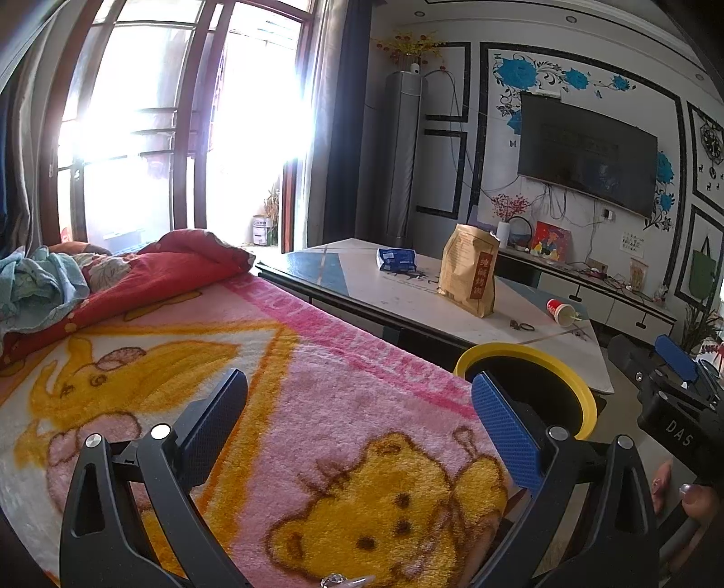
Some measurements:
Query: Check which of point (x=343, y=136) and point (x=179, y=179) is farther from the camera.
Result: Point (x=343, y=136)
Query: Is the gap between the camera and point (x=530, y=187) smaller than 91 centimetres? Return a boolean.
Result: False
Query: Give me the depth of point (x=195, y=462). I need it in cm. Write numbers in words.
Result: Six centimetres
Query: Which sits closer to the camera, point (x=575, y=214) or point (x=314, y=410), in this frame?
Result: Point (x=314, y=410)
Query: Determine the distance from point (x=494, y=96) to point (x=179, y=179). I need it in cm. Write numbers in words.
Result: Two hundred forty-eight centimetres
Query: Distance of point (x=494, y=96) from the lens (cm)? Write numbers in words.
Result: One hundred seventy-three centimetres
